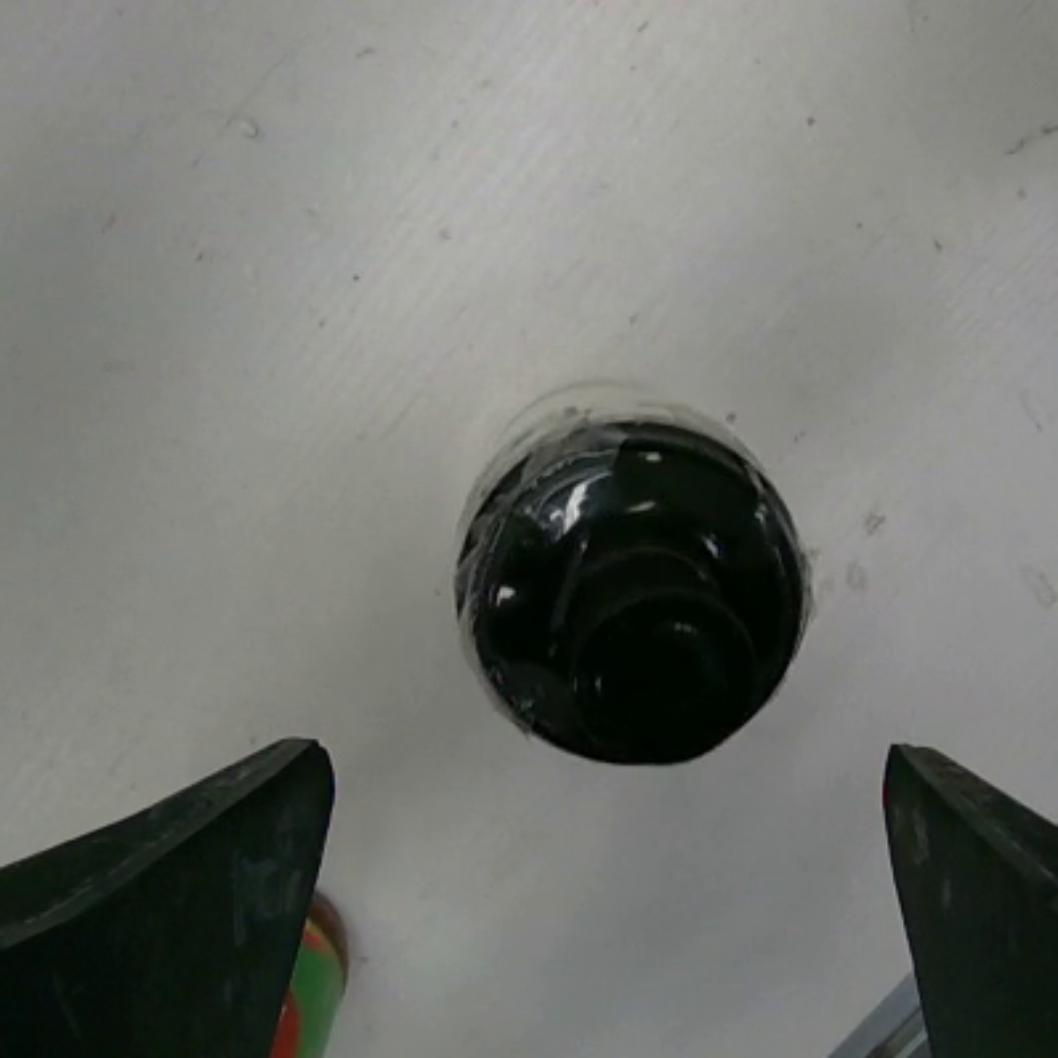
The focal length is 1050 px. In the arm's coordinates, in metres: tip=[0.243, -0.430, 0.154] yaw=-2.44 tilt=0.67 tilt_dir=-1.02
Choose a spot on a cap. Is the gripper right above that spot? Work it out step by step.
Cap: at (631, 602)
Where the gripper would land: (602, 765)
Error right in the picture ≈ 0.004 m
Error up in the picture ≈ 0.026 m
Picture right, in the arm's axes = (cos(yaw), sin(yaw)) = (cos(-2.44), sin(-2.44)) = (-0.764, -0.645)
Picture up, in the arm's axes = (-sin(yaw), cos(yaw)) = (0.645, -0.764)
Move = error right * picture right + error up * picture up = 0.004 * (-0.764, -0.645) + 0.026 * (0.645, -0.764) = (0.014, -0.022) m
Target = tip + move = (0.243, -0.430) + (0.014, -0.022) = (0.257, -0.452) m
Distance to move = sqrt(0.014^2 + (-0.022)^2) = 0.026 m
Lined up (within 0.02 m)? 0.026 >= 0.02, so no
